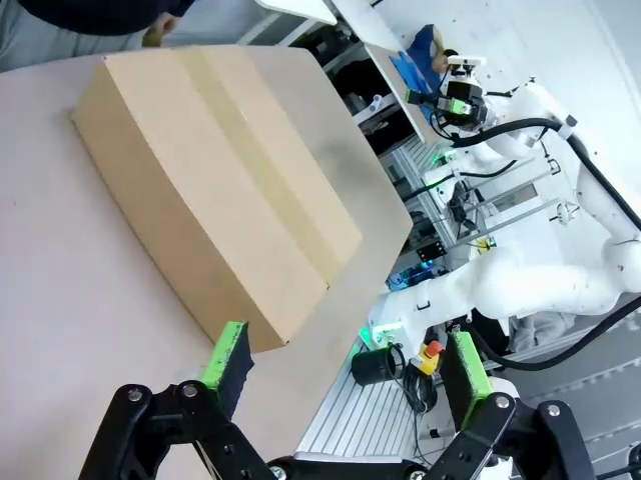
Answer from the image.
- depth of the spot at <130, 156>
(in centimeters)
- Its depth is about 32.4 cm.
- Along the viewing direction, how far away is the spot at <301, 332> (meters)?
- The spot at <301, 332> sits about 0.525 m away.
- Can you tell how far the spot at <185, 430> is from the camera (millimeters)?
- 90 mm, roughly.
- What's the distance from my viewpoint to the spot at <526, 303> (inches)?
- I'd estimate 25.9 in.
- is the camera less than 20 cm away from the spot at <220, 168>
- No.
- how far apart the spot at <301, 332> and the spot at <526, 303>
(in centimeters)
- About 46.9 cm apart.
